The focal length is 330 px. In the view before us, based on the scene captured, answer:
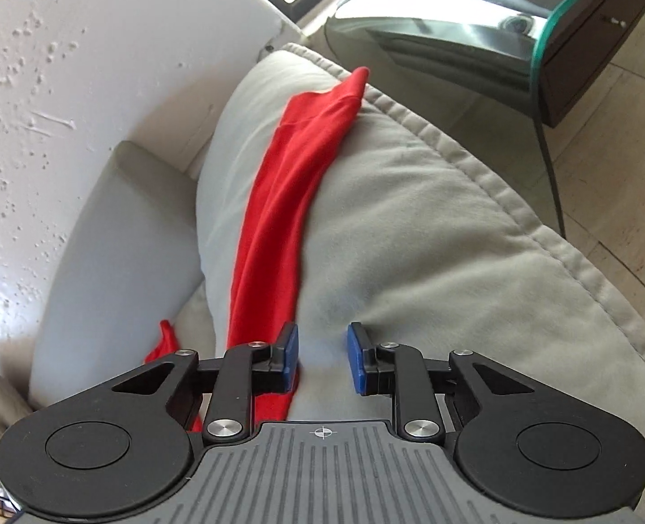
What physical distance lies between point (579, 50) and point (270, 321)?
0.420 m

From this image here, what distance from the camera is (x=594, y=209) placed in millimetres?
451

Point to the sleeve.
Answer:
[284,196]

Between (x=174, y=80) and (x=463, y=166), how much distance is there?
0.535 m

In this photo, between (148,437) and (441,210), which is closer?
(148,437)

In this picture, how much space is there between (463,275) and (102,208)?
1.808 ft

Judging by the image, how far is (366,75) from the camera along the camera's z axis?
232 millimetres

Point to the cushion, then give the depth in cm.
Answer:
[409, 241], 16.1 cm

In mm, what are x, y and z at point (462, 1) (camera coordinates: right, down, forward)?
(153, -286, 260)

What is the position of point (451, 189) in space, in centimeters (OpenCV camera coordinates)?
(6.9, -3.9, 16.8)

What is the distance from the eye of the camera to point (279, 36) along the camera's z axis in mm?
501

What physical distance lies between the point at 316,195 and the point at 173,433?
0.572ft

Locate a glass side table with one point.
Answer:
[476,31]

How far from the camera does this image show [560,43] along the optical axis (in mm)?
221

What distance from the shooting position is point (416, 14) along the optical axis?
0.321m

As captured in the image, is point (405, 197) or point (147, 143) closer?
point (405, 197)

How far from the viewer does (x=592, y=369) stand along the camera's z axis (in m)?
0.092

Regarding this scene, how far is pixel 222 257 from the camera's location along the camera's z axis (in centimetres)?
30.1

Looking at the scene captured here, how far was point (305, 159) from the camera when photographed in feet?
0.703

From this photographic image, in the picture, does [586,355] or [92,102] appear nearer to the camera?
[586,355]
